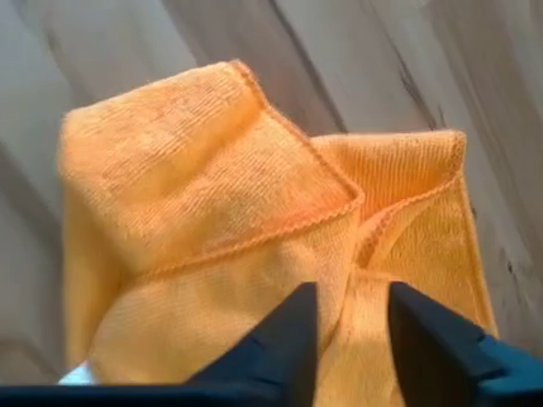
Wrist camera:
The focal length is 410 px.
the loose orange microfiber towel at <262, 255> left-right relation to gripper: left
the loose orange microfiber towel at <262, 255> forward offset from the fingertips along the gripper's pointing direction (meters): 0.054
